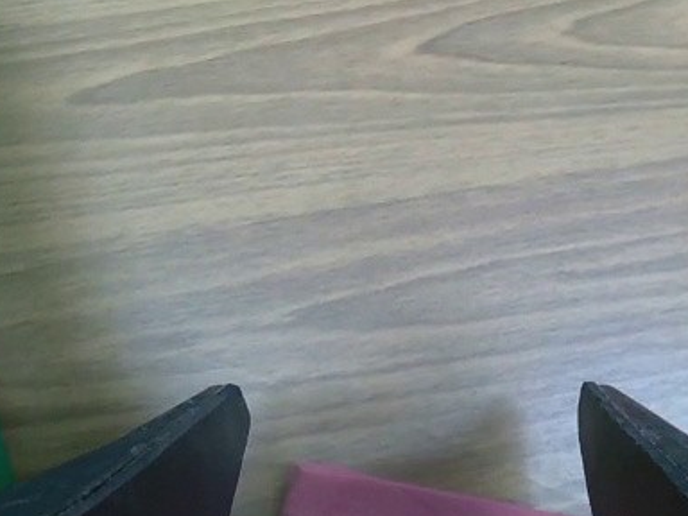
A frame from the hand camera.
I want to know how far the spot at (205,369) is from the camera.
I'd say 188 mm.
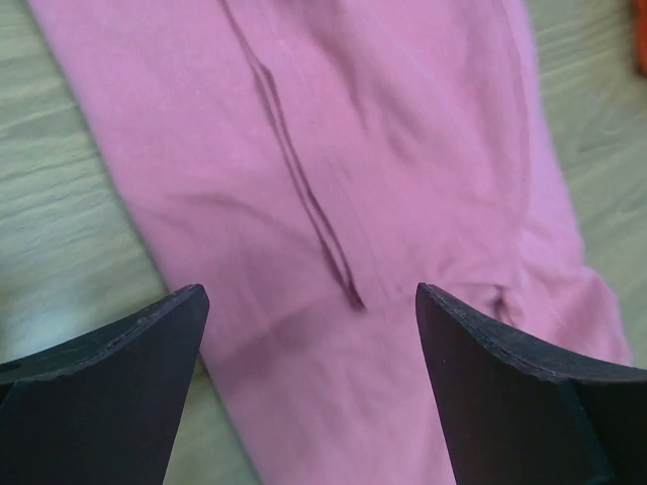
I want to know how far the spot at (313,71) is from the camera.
I'd say 211 mm.
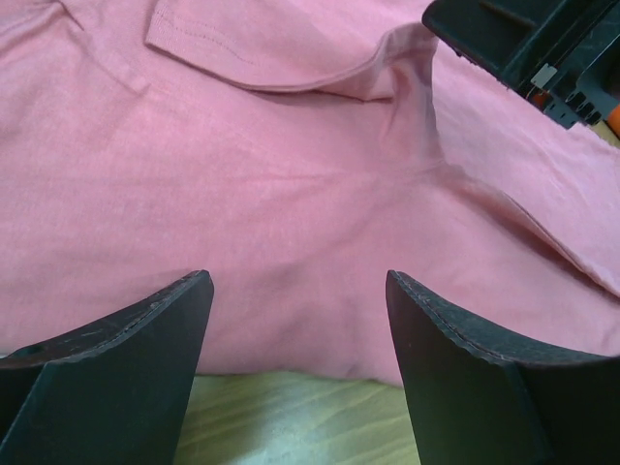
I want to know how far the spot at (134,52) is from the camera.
I'd say 170 mm.
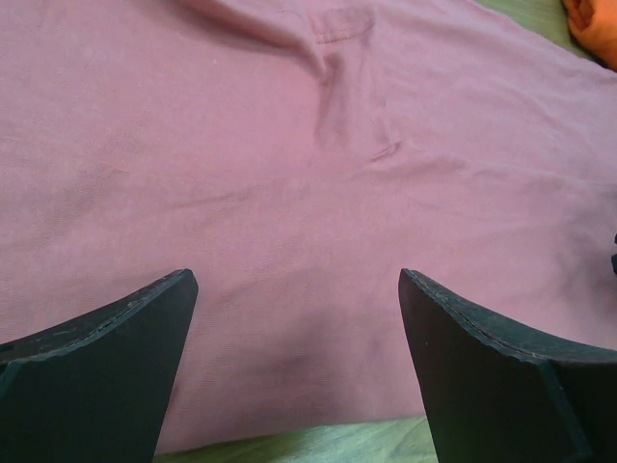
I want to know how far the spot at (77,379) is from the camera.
I'd say 77 mm.
